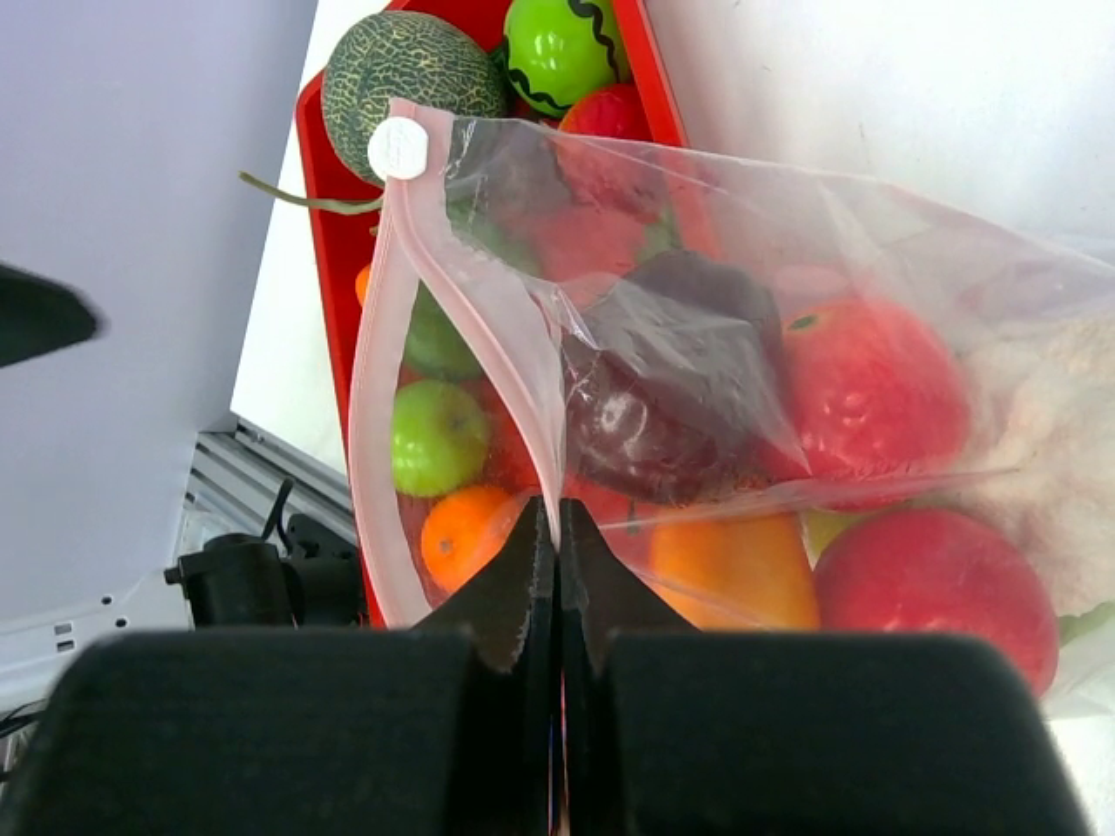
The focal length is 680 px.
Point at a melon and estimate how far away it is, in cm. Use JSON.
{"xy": [412, 56], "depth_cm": 40.1}
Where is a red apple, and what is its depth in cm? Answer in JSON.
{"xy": [877, 401], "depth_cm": 26.7}
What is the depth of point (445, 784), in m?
0.033
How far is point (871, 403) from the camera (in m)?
0.267
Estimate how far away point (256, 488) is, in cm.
68.0
